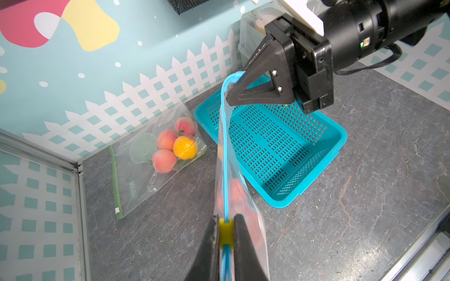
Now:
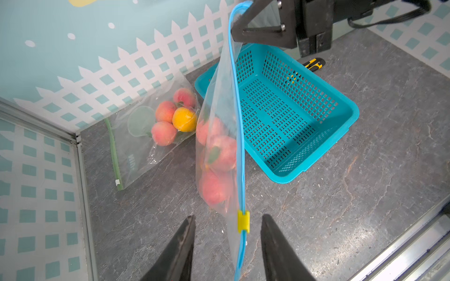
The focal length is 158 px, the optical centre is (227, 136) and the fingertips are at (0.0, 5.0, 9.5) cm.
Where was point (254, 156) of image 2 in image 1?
[251, 180]
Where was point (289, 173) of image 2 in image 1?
[286, 197]
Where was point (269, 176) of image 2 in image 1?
[267, 200]
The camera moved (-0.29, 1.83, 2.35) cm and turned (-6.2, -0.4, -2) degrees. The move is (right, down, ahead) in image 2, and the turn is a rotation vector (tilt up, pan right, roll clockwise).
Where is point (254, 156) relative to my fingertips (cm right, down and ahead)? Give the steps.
Same point in image 1: (251, 180)
Lens distortion: small
With the camera's turn undone = (251, 180) rotated by (6.2, 0.4, 2) degrees = (250, 163)
Disparity in y = 163 − 156 = 7 px, too small to triangulate
Depth ≈ 34.1 cm
Right of the camera ≈ 5.9 cm
Down from the camera ≈ 4.0 cm
Offset = (right, down, depth) − fingertips = (5.9, 4.0, 34.1) − (0.0, 5.0, 9.5) = (5.9, -1.0, 24.6) cm
Between the fingers? no
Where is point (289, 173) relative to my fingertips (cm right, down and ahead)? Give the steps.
Same point in image 1: (286, 197)
Lens distortion: small
With the camera's turn undone = (286, 197) rotated by (6.2, 0.4, 2) degrees = (283, 180)
Disparity in y = 180 − 173 = 7 px, too small to triangulate
Depth ≈ 31.8 cm
Right of the camera ≈ 12.5 cm
Down from the camera ≈ 7.1 cm
Offset = (right, down, depth) − fingertips = (12.5, 7.1, 31.8) − (0.0, 5.0, 9.5) = (12.5, 2.1, 22.3) cm
Between the fingers? no
